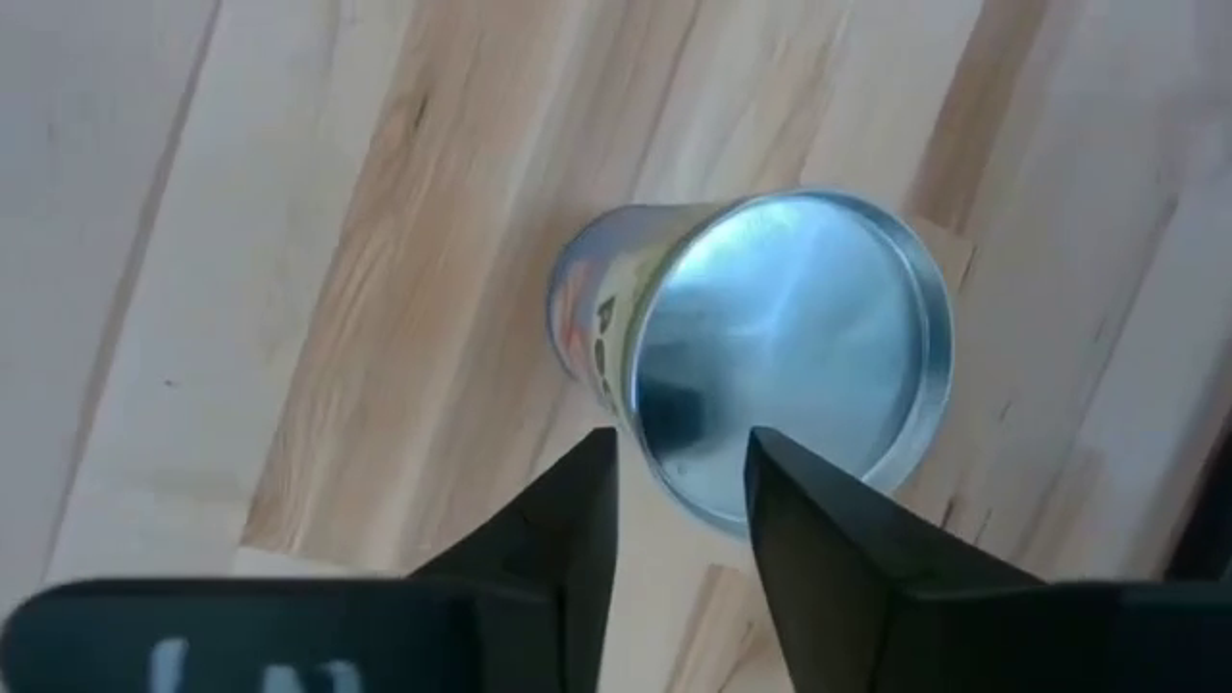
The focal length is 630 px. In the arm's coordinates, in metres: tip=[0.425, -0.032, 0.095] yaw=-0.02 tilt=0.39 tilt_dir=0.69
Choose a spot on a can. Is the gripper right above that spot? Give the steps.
Can: pixel (751, 310)
Spot straight below the gripper: (661, 440)
Gap right in the picture ≈ 0.017 m
Gap up in the picture ≈ 0.024 m
Picture right, in the arm's axes = (cos(yaw), sin(yaw)) = (cos(-0.02), sin(-0.02)) = (1.000, -0.020)
Picture up, in the arm's axes = (-sin(yaw), cos(yaw)) = (0.020, 1.000)
Move = gap right · picture right + gap up · picture up = 0.017 · (1.000, -0.020) + 0.024 · (0.020, 1.000) = (0.017, 0.024) m
New position = tip + move = (0.425, -0.032) + (0.017, 0.024) = (0.442, -0.008) m
Length of the move = √(0.017² + 0.024²) = 0.029 m
Lined up (within 0.02 m)? 0.029 ≥ 0.02, so no
